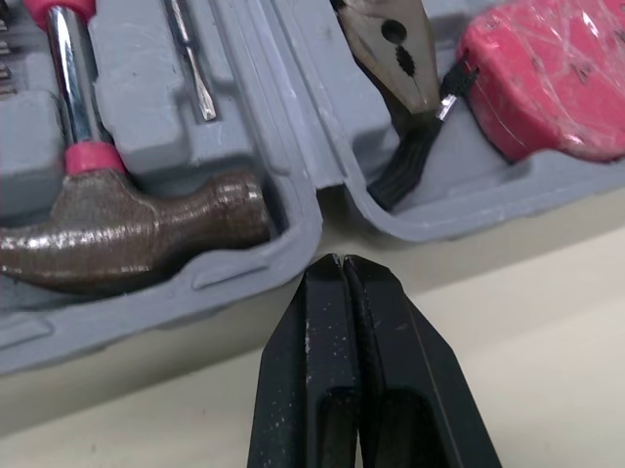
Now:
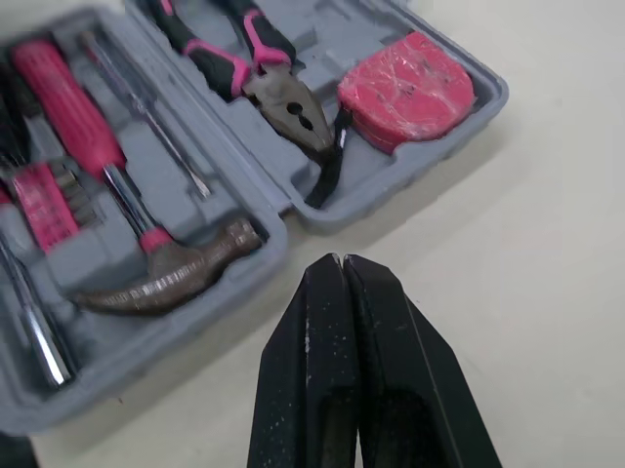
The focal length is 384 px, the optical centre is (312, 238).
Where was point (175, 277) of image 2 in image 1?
[96, 239]
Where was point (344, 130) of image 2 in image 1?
[453, 95]
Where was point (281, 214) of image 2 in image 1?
[321, 197]
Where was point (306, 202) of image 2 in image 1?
[369, 190]
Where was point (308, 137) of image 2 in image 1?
[402, 85]
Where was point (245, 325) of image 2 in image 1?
[194, 358]
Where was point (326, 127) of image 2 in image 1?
[436, 79]
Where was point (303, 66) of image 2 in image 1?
out of view
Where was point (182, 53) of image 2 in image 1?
out of view
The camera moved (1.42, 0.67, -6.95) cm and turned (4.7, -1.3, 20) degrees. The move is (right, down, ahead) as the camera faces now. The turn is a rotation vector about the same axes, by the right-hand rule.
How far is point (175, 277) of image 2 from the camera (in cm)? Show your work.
Match in image 1: (96, 239)
Lens distortion: small
With the camera's turn undone = (96, 239) rotated by (-4.7, 1.3, -20) degrees = (124, 342)
Disparity in y = 342 - 277 = 65 px
Pixels from centre = 342 - 238 = 104 px
Depth = (focal length × move down - pixels from centre × move ahead) / disparity = (384 × 0.67 - 104 × (-6.95)) / 65 = (257.28 - (-722.8)) / 65 = 980.08 / 65 = 15.1 cm
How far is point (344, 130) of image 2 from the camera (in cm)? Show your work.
Match in image 1: (453, 95)
Lens distortion: small
With the camera's turn undone = (453, 95) rotated by (-4.7, 1.3, -20) degrees = (407, 89)
Disparity in x = 407 - 344 = 63 px
Pixels from centre = 407 - 312 = 95 px
Depth = (focal length × move right - pixels from centre × move ahead) / disparity = (384 × 1.42 - 95 × (-6.95)) / 63 = (545.28 - (-660.25)) / 63 = 1205.53 / 63 = 19.1 cm
